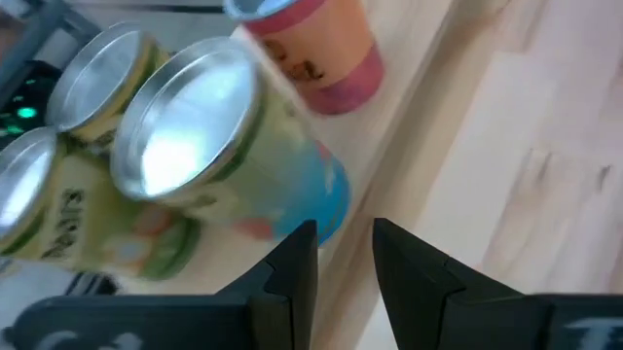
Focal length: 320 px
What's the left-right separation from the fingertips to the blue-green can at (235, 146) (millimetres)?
left: 36
